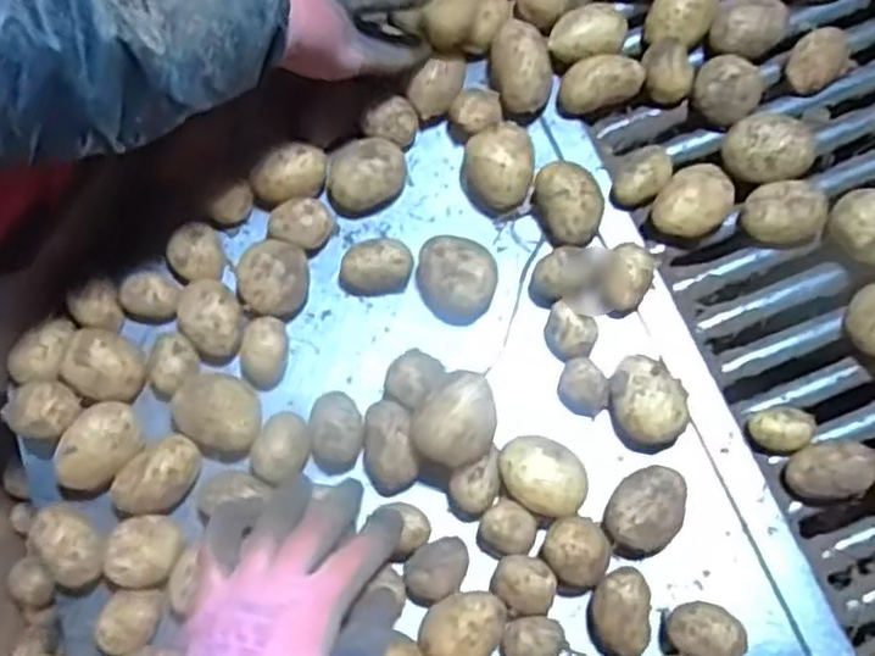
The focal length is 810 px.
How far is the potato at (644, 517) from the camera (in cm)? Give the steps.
Edge pixels: (647, 466), (647, 557)
Actual size ≈ 5.4 cm
Size in the image = 557 − 466 = 91 px
Distance = focal length × actual size ÷ size in the image = 810 × 5.4 ÷ 91 = 48.1 cm
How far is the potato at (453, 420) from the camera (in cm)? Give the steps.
Edge pixels: (453, 372), (453, 469)
Actual size ≈ 5.7 cm
Size in the image = 469 − 372 = 97 px
Distance = focal length × actual size ÷ size in the image = 810 × 5.7 ÷ 97 = 47.6 cm
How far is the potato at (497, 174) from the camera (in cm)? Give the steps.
Edge pixels: (496, 123), (496, 216)
Actual size ≈ 6.3 cm
Size in the image = 216 − 123 = 93 px
Distance = focal length × actual size ÷ size in the image = 810 × 6.3 ÷ 93 = 54.9 cm
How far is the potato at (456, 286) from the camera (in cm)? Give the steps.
Edge pixels: (455, 236), (455, 326)
Actual size ≈ 5.9 cm
Size in the image = 326 − 236 = 90 px
Distance = focal length × actual size ÷ size in the image = 810 × 5.9 ÷ 90 = 53.1 cm
